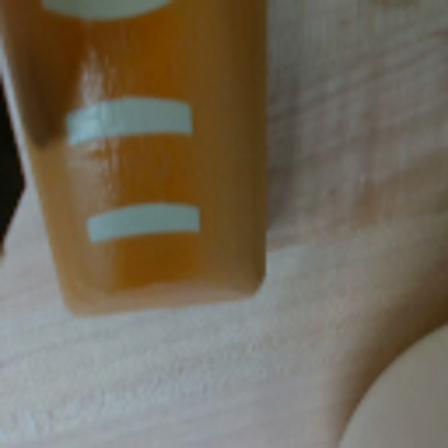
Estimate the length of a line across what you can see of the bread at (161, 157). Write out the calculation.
Physical size ~ 4.8 cm
Endpoints: (22, 157), (264, 157)
Size in the image = 264 - 22 = 242 px
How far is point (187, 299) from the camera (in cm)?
8.8
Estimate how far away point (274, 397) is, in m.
0.135
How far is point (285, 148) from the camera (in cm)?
10.2
